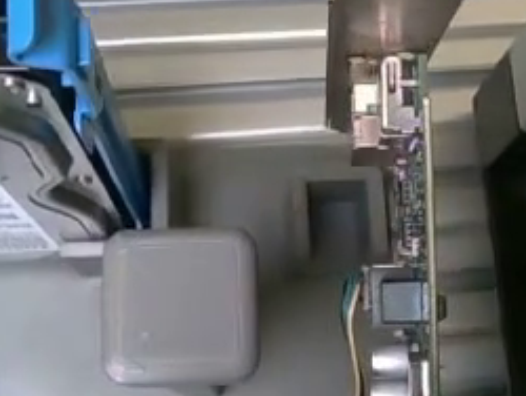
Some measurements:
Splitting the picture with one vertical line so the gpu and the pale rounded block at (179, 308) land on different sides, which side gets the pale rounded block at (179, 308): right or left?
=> left
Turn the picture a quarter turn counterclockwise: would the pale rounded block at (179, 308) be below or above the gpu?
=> below
